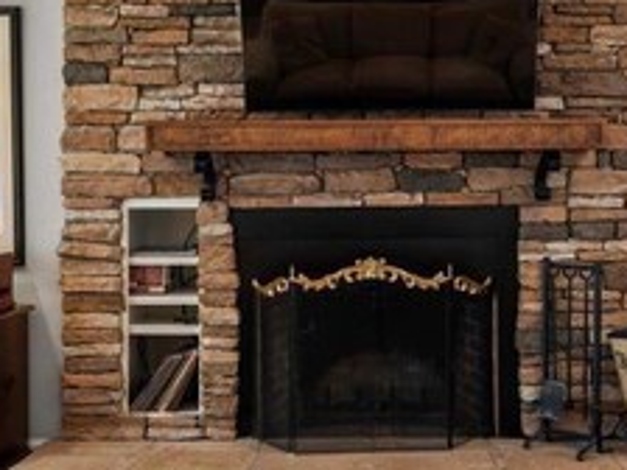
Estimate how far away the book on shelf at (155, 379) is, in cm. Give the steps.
Edges: (174, 352), (139, 412)
Real span ≈ 31.8 cm
Span in the image = √((174 − 139)² + (412 − 352)²) = 69 px
Focal length ≈ 910 px
Distance from the camera = focal length × real span ÷ span in the image = 910 × 31.8 ÷ 69 = 419.4 cm
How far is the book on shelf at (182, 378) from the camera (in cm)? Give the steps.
Edges: (197, 349), (157, 413)
Real span ≈ 34.5 cm
Span in the image = √((197 − 157)² + (413 − 349)²) = 75 px
Distance from the camera = focal length × real span ÷ span in the image = 910 × 34.5 ÷ 75 = 418.6 cm
